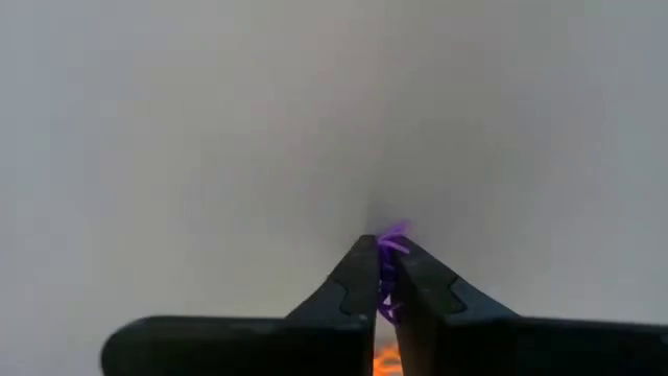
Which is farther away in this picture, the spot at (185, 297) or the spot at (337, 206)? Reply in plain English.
The spot at (185, 297) is deeper.
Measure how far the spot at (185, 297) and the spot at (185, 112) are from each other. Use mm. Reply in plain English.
Roughly 73mm in a straight line.
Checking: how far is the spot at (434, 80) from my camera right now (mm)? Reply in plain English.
The camera is 97mm from the spot at (434, 80).
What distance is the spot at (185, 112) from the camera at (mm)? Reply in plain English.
Roughly 108mm.
